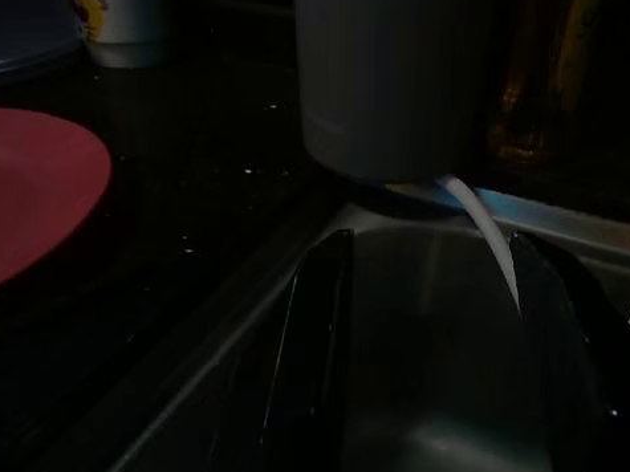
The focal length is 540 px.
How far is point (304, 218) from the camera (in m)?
0.322
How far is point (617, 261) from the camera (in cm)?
31.8
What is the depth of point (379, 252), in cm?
33.8
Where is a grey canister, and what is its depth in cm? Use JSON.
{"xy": [390, 3], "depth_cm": 27.4}
